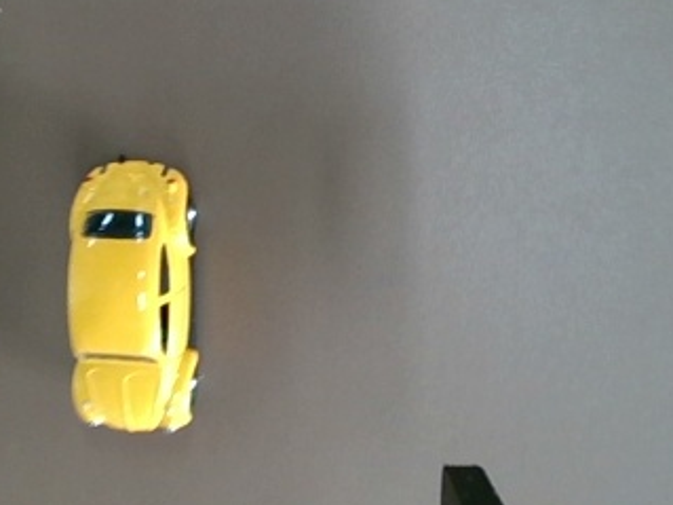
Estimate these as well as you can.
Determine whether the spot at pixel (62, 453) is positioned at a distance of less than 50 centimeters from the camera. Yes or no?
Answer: Yes
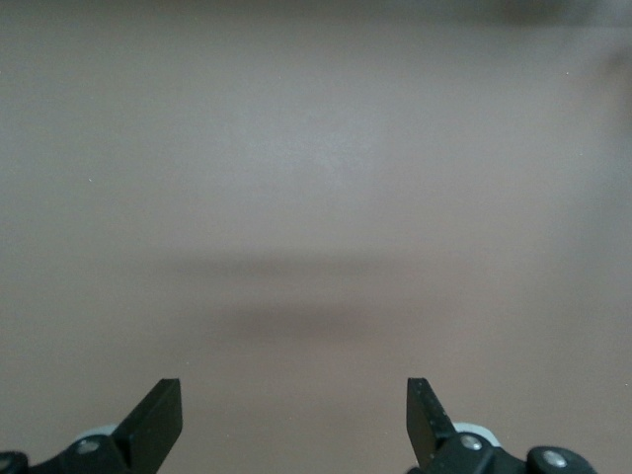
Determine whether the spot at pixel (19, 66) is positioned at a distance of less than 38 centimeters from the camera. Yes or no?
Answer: No
